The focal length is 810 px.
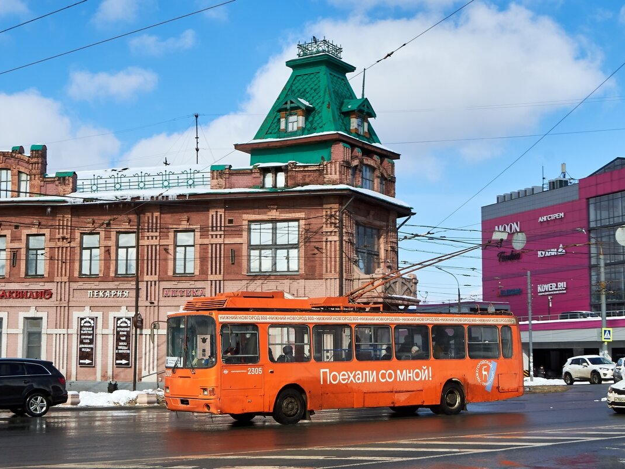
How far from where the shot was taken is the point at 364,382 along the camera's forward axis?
2130 centimetres

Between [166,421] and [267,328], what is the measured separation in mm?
4181

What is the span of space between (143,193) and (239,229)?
538 centimetres

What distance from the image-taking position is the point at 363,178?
4133cm

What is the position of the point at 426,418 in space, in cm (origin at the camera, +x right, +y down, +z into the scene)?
(305, 494, 2165)

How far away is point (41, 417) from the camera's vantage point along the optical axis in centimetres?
2332

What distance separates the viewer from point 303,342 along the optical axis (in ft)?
67.4

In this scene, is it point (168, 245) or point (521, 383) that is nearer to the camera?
point (521, 383)

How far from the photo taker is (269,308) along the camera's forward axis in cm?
2026

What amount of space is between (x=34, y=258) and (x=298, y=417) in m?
25.8

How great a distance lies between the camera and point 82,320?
134ft

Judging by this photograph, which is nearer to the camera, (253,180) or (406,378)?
(406,378)

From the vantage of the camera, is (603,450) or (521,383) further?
(521,383)

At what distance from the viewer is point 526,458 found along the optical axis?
42.4 ft

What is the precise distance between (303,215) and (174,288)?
289 inches

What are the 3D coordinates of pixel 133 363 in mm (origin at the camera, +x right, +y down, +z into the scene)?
(-8706, 6245, 39342)

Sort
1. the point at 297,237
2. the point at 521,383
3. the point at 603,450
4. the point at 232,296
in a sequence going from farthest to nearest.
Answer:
the point at 297,237 > the point at 521,383 > the point at 232,296 > the point at 603,450

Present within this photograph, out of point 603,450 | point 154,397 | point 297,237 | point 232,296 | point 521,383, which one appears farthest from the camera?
point 297,237

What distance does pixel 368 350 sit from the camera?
21.5 m

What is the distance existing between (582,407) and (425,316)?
640 cm

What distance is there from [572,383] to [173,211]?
25.0 metres

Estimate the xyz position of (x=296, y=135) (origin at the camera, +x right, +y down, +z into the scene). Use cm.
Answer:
(-82, -513, 4204)

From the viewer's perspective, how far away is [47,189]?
4169 cm
